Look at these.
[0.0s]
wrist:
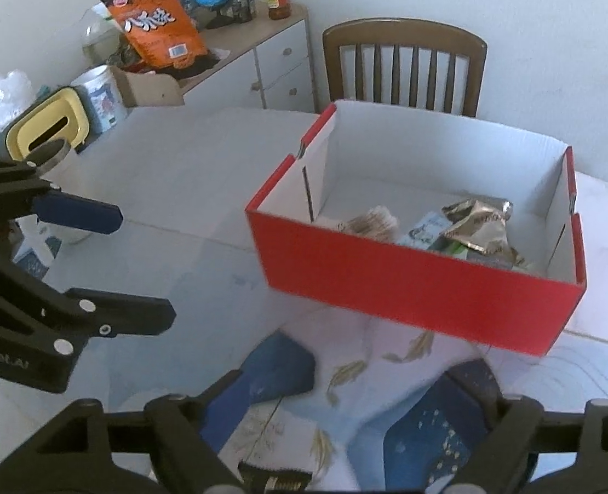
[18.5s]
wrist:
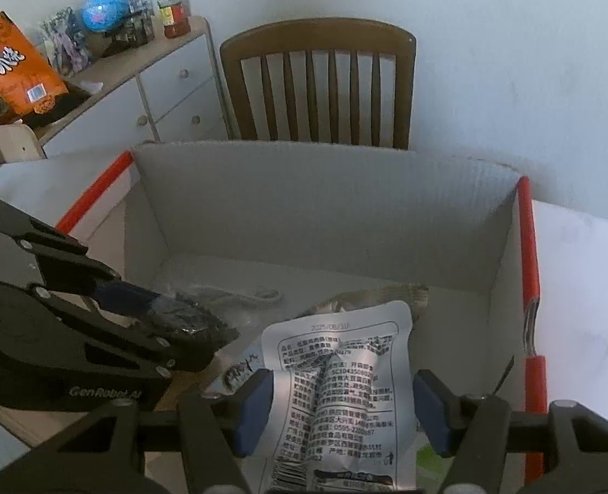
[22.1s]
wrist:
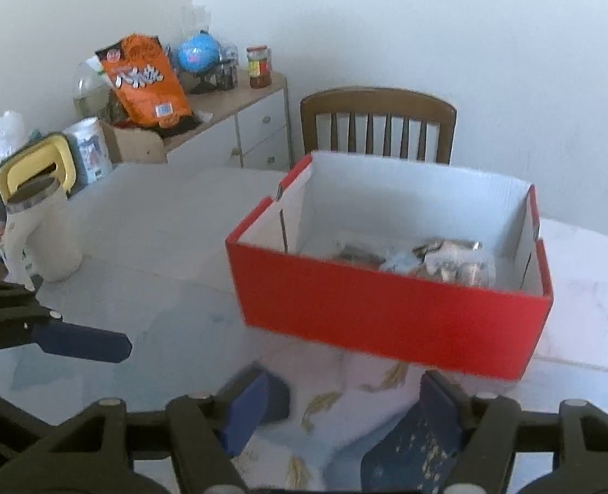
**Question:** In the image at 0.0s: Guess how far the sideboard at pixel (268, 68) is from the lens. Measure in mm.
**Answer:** 1052

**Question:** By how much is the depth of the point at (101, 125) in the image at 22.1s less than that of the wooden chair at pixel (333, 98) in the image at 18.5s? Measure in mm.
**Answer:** 143

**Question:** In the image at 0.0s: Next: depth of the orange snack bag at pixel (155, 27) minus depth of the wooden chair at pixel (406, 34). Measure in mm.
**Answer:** -271

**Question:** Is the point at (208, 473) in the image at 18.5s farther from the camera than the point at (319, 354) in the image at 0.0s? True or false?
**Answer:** false

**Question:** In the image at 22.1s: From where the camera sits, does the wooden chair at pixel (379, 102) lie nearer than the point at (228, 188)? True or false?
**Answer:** false

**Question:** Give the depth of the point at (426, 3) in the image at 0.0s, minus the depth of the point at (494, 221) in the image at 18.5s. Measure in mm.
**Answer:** 734

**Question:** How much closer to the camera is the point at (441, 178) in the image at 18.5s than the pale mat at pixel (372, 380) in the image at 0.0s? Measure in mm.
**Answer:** 105

